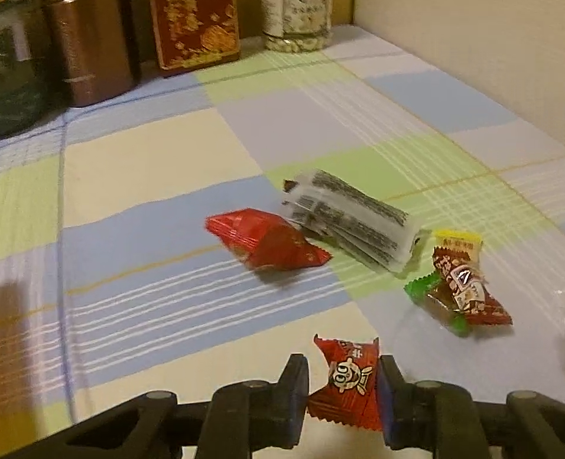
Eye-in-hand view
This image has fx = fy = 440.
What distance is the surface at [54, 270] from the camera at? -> 28.6 centimeters.
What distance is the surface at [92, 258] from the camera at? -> 29.1 centimeters.
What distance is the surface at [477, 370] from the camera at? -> 20.6 centimeters.
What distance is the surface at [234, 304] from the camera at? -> 25.3 centimeters.
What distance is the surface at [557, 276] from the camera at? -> 25.0 centimeters.
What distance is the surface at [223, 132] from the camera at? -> 40.9 centimeters.
